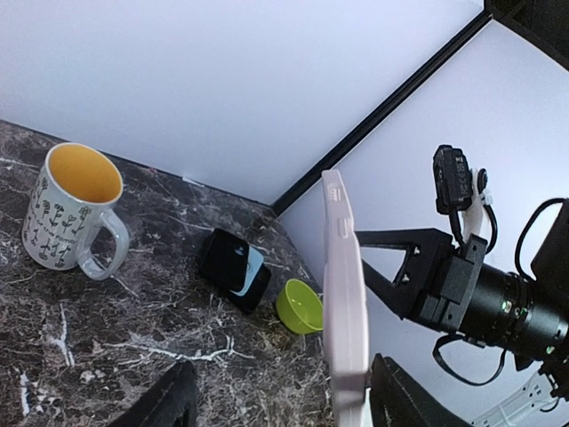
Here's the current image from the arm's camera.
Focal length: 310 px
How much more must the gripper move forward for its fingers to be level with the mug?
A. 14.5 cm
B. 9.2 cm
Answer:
A
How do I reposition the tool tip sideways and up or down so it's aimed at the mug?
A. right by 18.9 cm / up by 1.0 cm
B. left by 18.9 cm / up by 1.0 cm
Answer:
B
